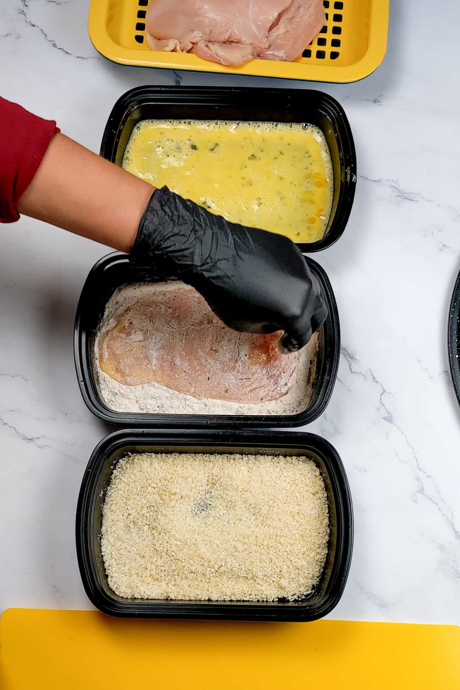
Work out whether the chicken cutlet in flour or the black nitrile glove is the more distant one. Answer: chicken cutlet in flour
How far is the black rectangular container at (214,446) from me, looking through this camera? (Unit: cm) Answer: 65.0
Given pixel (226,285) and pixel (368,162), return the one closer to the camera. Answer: pixel (226,285)
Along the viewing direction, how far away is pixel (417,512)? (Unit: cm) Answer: 68.2
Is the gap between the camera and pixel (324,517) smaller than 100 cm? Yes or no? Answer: yes
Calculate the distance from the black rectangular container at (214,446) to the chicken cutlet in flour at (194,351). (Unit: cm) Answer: 8.5
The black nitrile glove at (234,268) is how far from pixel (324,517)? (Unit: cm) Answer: 22.5
